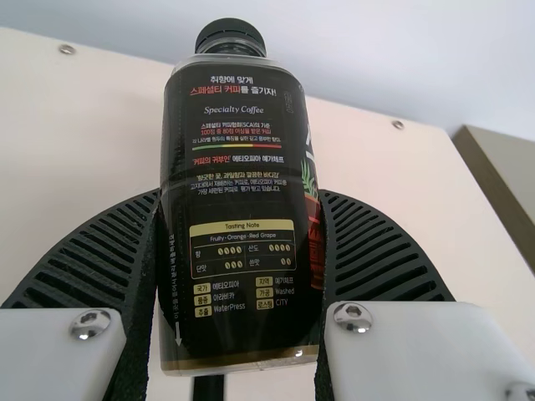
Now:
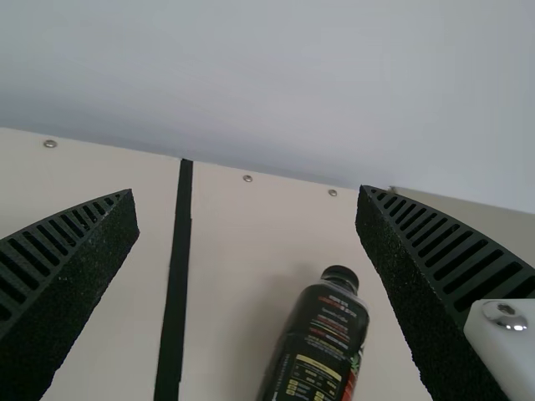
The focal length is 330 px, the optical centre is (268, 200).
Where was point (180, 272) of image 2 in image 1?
hidden
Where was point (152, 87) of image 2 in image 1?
out of view
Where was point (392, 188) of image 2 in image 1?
[465, 127]
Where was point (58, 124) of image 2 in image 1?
[78, 31]
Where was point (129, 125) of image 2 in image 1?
[160, 33]
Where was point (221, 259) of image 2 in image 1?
hidden
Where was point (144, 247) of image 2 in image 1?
hidden
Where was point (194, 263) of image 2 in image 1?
hidden
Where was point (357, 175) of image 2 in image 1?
[425, 107]
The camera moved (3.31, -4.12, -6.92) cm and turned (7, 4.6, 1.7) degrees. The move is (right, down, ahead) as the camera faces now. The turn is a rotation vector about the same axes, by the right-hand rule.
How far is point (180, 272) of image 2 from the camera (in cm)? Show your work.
In image 1: hidden, so can't triangulate
Estimated depth ≈ 33.4 cm
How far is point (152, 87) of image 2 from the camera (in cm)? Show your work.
In image 1: out of view, so can't triangulate
Estimated depth ≈ 44.4 cm
